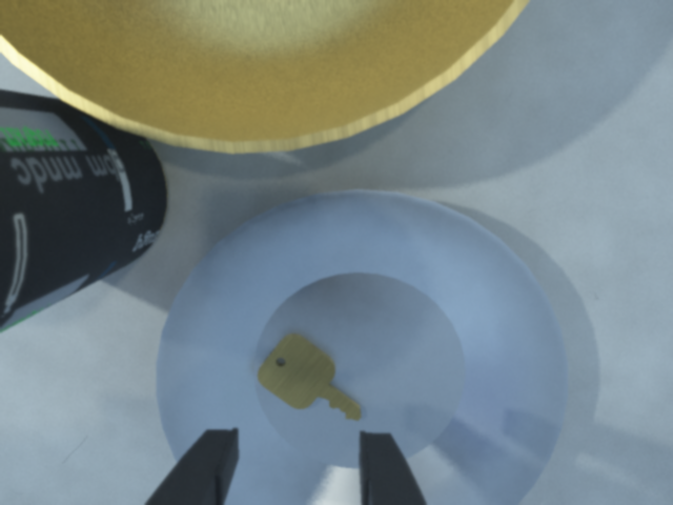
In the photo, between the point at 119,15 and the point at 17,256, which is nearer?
the point at 17,256

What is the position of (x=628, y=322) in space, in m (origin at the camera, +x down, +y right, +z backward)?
(0.028, 0.119, -0.203)

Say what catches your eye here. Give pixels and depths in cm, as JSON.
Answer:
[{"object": "plate", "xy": [392, 340], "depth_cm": 20.3}, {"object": "key", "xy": [304, 377], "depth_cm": 20.4}]

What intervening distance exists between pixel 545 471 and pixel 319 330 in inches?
4.66

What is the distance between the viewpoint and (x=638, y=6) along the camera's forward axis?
0.586ft

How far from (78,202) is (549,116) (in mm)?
162

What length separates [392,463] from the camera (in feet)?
0.404

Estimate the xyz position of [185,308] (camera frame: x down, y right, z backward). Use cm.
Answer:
(2.1, -5.6, -18.6)

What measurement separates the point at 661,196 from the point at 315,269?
0.448ft

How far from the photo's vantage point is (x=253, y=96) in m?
0.163

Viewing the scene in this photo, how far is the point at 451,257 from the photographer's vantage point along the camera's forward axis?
0.185m

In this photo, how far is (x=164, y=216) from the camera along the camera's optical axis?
0.194 m

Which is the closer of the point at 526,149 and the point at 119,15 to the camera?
the point at 119,15

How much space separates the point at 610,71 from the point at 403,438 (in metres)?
0.165

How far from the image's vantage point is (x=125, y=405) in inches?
8.56

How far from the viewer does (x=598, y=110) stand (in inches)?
7.34

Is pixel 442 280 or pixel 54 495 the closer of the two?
pixel 442 280

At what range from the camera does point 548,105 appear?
186 mm
